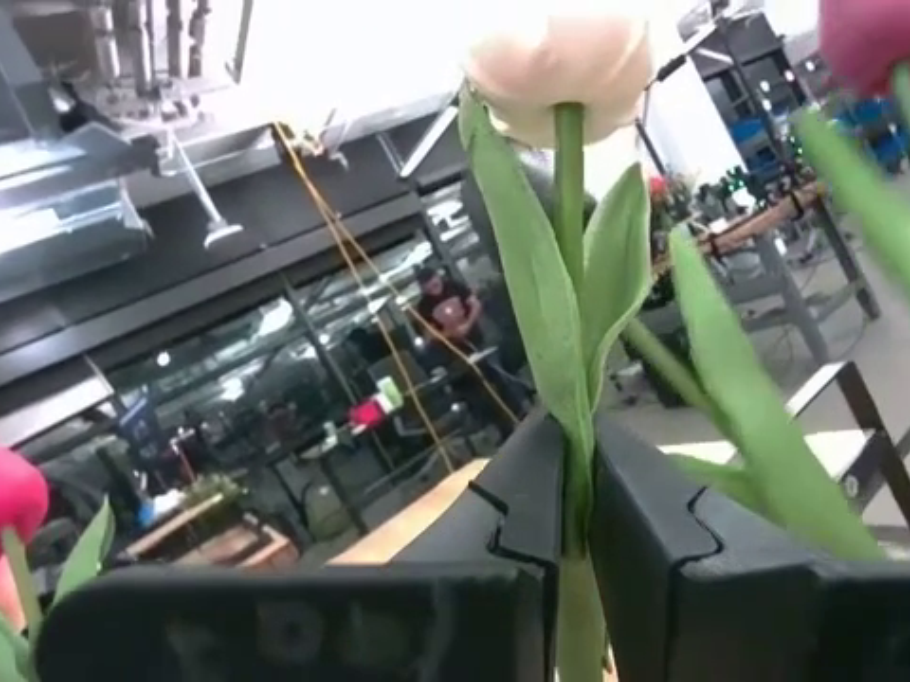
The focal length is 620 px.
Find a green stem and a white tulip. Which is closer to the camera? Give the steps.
Green stem: pixel (12, 546), depth ≈ 21.7 cm
White tulip: pixel (560, 50), depth ≈ 9.0 cm
Comparison: 9.0 < 21.7
Answer: white tulip
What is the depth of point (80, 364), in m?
3.91
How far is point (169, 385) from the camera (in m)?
4.07
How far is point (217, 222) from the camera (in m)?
4.14
